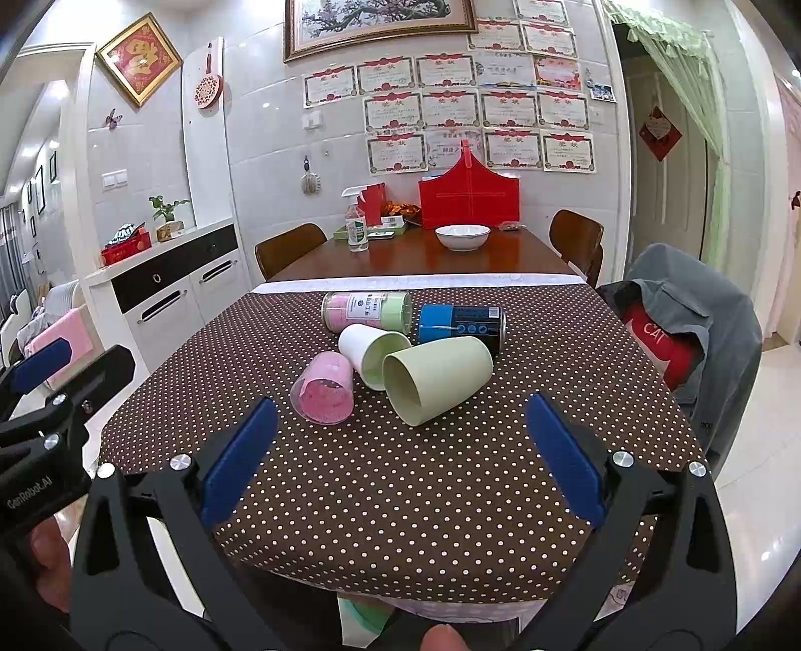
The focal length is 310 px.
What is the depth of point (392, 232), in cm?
118.2
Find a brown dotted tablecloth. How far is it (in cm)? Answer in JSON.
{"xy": [401, 496], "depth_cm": 23.2}
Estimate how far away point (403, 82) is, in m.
1.151
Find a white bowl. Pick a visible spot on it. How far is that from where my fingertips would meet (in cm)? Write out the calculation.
Where the fingertips would meet: at (405, 393), depth ≈ 12.9 cm
White bowl: at (461, 237), depth ≈ 85.0 cm
Forward = object depth - fingertip depth = 85.0 - 12.9 = 72.1 cm
Right of the fingertips ≈ 16.7 cm
Down from the fingertips ≈ -23.9 cm
Distance = sqrt(forward^2 + right^2 + down^2) = sqrt(72.1^2 + 16.7^2 + (-23.9)^2) = 77.8 cm
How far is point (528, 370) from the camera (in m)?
0.369
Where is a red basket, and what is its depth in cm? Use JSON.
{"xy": [468, 193], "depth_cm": 116.1}
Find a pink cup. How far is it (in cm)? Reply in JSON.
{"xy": [326, 386], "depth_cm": 30.6}
